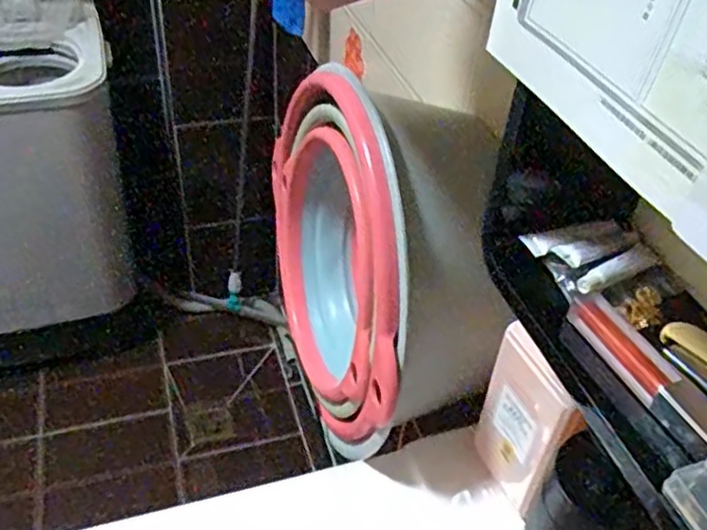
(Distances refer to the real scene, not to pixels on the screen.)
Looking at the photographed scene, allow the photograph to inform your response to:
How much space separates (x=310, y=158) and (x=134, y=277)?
132.7 cm

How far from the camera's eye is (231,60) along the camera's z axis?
1549 millimetres

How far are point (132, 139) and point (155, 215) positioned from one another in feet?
0.877

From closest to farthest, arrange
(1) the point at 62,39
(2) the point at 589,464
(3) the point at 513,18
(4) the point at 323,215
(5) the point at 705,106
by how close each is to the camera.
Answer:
1. (5) the point at 705,106
2. (3) the point at 513,18
3. (2) the point at 589,464
4. (4) the point at 323,215
5. (1) the point at 62,39

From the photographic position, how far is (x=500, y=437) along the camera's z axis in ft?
1.918

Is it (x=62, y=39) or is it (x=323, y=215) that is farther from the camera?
(x=62, y=39)

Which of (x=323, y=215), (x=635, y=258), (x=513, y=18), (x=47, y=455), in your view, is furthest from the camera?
(x=47, y=455)

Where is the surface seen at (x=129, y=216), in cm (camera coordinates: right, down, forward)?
(-59.5, -13.0, 180.2)

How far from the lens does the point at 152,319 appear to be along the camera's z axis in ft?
6.273

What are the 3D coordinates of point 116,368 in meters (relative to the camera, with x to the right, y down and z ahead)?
(-0.645, 0.280, 1.843)

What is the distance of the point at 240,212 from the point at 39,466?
837mm

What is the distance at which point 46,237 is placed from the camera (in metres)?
1.709

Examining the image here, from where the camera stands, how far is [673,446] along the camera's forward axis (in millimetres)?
329

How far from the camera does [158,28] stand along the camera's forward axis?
1479 millimetres

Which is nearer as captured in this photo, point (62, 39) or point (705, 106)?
point (705, 106)

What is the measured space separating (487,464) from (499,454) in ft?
0.075

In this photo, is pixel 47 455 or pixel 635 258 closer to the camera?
pixel 635 258

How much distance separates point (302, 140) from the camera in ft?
2.418

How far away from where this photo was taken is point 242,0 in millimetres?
1443

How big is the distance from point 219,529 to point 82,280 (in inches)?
52.65

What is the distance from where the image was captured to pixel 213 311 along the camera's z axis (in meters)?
1.968

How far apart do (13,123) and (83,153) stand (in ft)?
0.662

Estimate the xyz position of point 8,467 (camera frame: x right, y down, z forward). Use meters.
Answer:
(-0.869, 0.510, 1.704)
